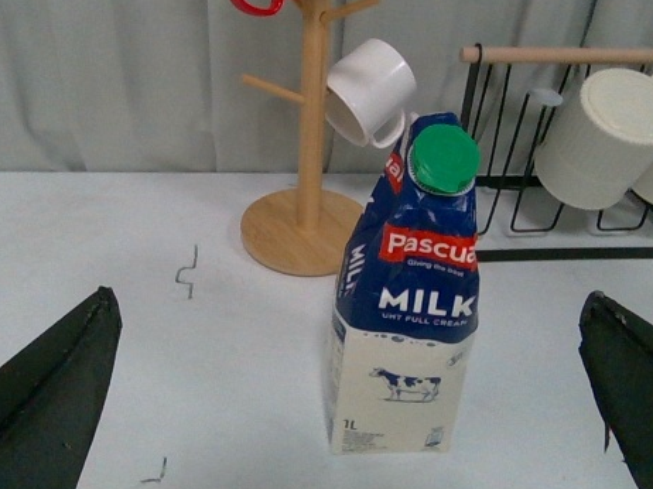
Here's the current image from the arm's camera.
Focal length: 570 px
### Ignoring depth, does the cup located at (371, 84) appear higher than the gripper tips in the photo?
Yes.

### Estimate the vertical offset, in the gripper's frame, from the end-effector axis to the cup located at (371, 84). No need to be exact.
Down by 4 in.

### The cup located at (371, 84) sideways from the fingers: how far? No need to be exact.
Right by 2 in.

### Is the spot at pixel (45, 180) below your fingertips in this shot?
No.

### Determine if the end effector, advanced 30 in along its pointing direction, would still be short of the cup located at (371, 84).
No.

